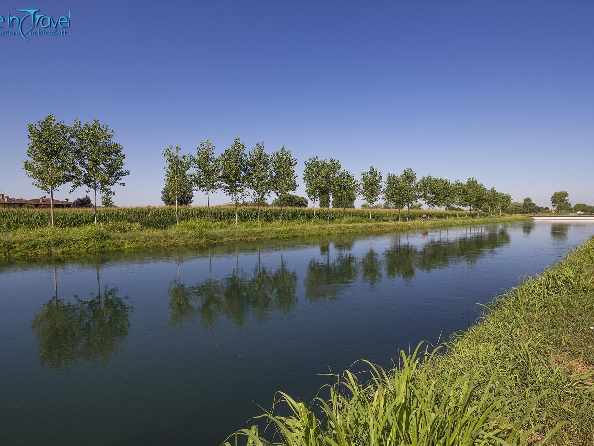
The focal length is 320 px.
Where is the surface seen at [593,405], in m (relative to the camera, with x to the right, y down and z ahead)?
(2.83, 1.74, 2.98)

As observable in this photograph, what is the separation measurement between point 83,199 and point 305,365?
66036 millimetres

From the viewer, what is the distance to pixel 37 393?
14.9 ft

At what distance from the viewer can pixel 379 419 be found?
2.34 m

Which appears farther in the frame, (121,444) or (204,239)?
(204,239)

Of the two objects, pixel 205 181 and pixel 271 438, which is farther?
pixel 205 181

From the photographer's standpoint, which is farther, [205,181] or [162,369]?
[205,181]

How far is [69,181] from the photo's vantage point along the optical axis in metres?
23.2

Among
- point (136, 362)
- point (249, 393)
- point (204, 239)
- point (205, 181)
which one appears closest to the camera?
point (249, 393)

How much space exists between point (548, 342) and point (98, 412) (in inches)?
236

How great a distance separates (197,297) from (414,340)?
5.85m

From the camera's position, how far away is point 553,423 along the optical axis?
109 inches

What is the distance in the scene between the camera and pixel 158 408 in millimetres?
4151

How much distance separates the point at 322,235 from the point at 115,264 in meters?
18.7

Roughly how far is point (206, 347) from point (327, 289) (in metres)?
4.85

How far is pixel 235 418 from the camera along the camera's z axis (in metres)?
3.88

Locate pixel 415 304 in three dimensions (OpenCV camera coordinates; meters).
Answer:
(3.05, 2.08, 8.20)

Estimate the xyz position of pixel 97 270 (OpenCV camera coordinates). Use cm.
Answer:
(-785, 187, 1317)

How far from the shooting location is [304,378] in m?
4.68

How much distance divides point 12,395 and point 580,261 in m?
13.3

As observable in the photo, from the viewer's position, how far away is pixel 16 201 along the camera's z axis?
57.7 m

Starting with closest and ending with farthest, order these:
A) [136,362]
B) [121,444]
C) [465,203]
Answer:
[121,444] → [136,362] → [465,203]

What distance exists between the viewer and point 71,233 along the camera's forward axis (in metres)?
20.1
